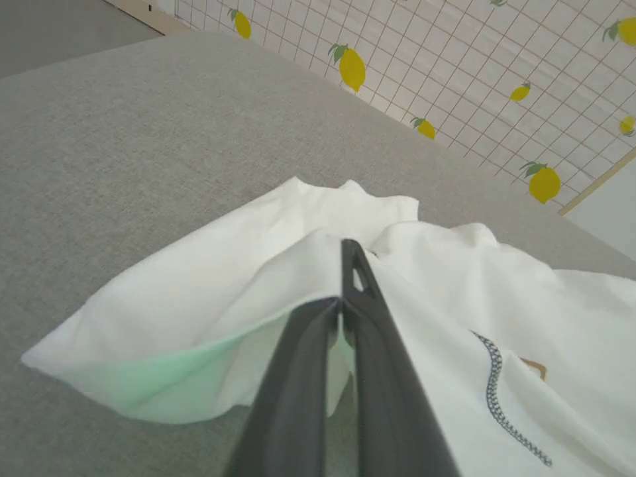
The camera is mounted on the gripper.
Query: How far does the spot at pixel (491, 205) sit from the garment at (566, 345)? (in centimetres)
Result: 15.5
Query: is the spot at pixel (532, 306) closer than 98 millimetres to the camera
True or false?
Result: false
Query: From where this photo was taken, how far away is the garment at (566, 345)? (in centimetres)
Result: 22.1
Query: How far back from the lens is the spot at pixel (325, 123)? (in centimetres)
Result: 32.2
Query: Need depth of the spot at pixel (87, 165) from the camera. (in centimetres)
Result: 20.2
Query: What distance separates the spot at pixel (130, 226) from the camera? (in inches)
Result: 7.3
